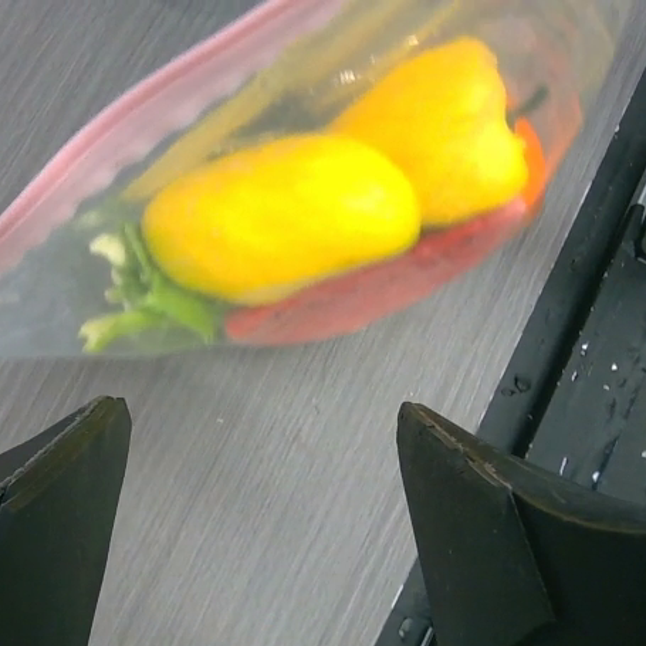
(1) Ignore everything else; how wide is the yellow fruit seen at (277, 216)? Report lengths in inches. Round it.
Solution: 2in
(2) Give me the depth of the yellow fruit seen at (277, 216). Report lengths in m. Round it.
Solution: 0.21m
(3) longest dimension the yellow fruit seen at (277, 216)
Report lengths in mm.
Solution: 109mm
